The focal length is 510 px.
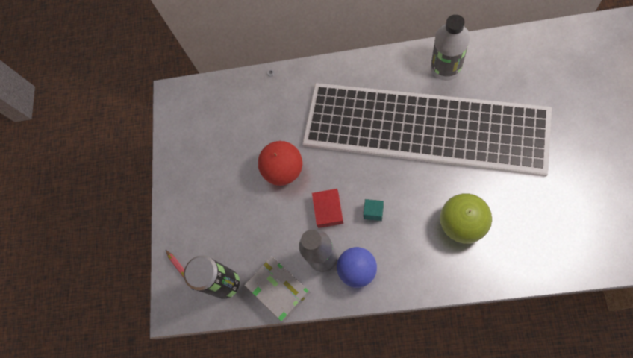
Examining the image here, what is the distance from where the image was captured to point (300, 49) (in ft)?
4.483

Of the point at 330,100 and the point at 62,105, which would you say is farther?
the point at 62,105

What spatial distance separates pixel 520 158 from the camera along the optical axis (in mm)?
885

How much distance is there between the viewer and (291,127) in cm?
98.1

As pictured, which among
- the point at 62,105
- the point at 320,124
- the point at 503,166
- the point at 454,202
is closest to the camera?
the point at 454,202

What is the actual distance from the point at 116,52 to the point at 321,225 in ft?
4.687

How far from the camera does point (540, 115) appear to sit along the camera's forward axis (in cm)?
90.6

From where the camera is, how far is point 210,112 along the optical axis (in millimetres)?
1015

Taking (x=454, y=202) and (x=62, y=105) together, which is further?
(x=62, y=105)

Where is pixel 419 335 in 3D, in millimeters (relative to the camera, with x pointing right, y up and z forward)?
(298, -454, 1485)

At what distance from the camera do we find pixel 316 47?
1364 mm

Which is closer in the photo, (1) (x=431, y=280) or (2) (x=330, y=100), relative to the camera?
(1) (x=431, y=280)

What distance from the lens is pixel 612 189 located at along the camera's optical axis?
865 mm

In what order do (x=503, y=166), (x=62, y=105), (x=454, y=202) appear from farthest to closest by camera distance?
1. (x=62, y=105)
2. (x=503, y=166)
3. (x=454, y=202)

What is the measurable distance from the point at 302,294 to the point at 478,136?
1.363ft

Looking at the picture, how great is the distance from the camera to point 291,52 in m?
1.376

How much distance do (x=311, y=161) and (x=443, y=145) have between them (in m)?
0.240

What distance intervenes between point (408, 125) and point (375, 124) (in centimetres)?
6.1

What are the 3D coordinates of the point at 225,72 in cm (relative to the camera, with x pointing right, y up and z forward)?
(-18.6, 21.6, 104.0)

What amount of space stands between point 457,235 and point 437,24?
2.312 feet

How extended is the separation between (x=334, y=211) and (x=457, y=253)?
22.0cm

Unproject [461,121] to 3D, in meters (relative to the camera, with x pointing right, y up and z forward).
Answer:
(0.262, 0.104, 0.922)

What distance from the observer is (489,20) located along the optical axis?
4.345ft
